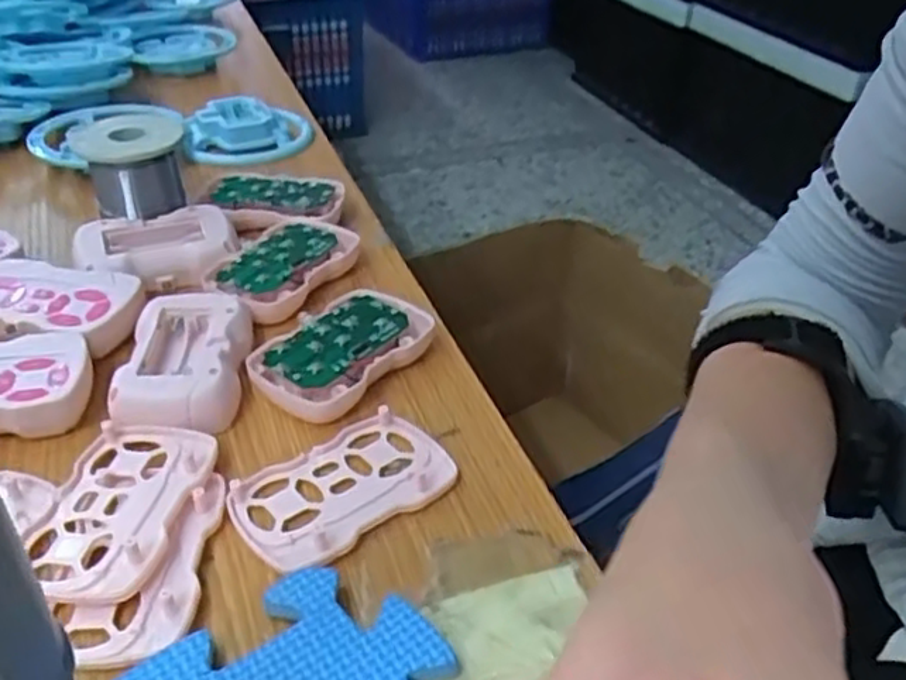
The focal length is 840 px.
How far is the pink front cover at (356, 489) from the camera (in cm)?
34.1
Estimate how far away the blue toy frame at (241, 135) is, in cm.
62.5
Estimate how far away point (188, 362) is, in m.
0.38
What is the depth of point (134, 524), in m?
0.32
